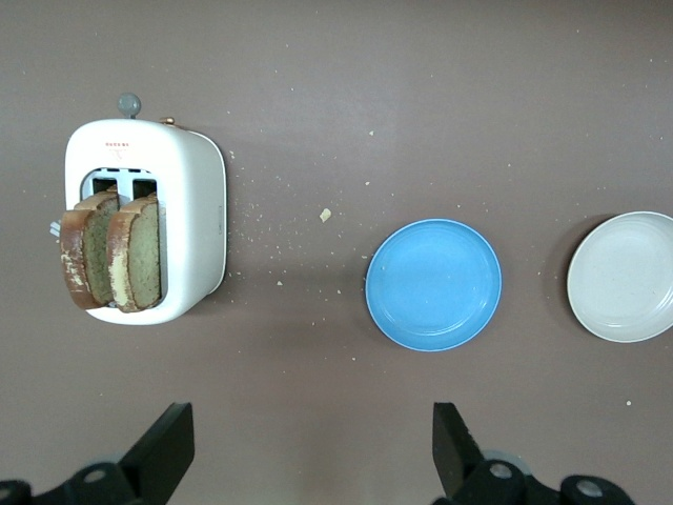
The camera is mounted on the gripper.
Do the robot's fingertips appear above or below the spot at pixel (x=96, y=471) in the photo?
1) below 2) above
2) above
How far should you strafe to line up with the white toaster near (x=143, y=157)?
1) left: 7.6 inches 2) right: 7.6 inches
1) left: 7.6 inches
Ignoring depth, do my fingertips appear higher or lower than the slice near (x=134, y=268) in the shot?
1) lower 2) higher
1) lower
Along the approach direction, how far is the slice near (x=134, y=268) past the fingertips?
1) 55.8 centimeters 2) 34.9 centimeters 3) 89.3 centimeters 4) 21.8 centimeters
4) 21.8 centimeters
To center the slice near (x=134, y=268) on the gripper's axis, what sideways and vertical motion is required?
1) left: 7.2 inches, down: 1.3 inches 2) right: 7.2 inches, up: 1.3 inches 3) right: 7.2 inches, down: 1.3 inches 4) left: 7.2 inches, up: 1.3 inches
4) left: 7.2 inches, up: 1.3 inches
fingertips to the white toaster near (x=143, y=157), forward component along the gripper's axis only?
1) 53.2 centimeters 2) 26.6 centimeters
2) 26.6 centimeters
